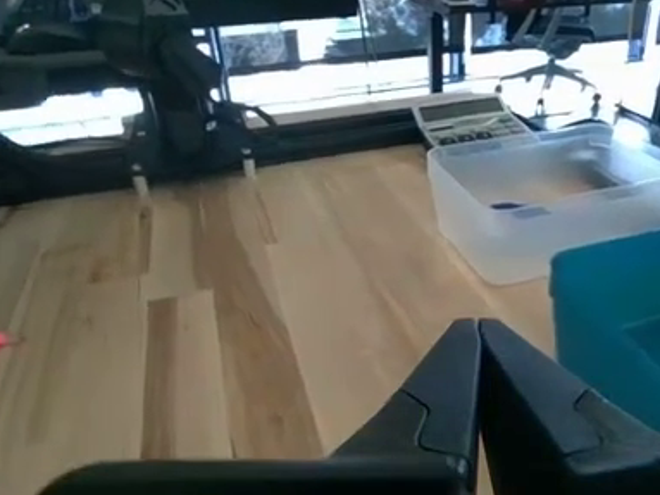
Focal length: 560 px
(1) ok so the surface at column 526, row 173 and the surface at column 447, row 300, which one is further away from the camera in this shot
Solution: surface at column 526, row 173
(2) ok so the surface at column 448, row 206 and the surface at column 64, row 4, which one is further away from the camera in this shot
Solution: surface at column 64, row 4
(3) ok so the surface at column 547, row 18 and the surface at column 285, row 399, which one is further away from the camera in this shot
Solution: surface at column 547, row 18
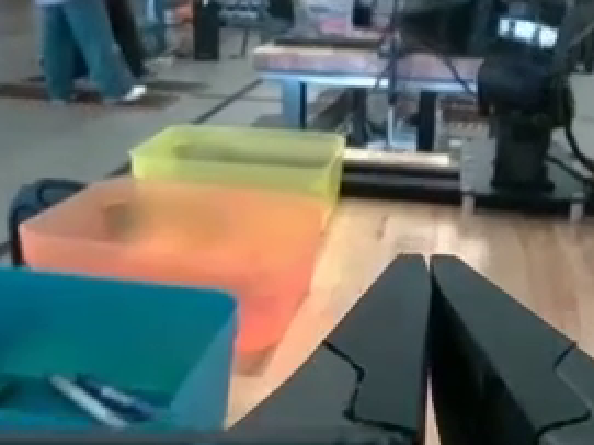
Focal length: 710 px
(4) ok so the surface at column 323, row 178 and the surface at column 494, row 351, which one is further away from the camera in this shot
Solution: surface at column 323, row 178
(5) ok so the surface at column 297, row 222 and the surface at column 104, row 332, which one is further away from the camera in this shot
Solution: surface at column 297, row 222
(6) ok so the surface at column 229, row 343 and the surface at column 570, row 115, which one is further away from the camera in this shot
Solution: surface at column 570, row 115
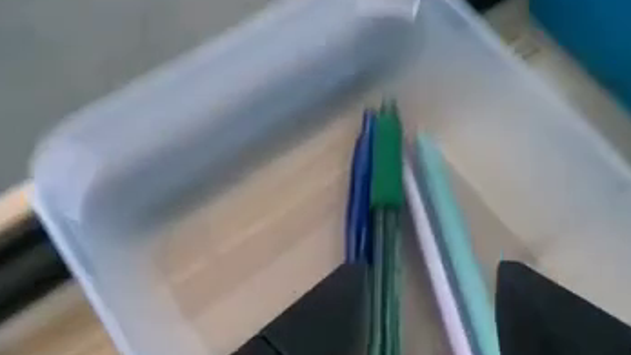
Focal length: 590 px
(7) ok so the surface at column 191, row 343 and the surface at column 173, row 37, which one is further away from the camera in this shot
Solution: surface at column 173, row 37
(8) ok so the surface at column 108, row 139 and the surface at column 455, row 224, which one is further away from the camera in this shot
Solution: surface at column 455, row 224
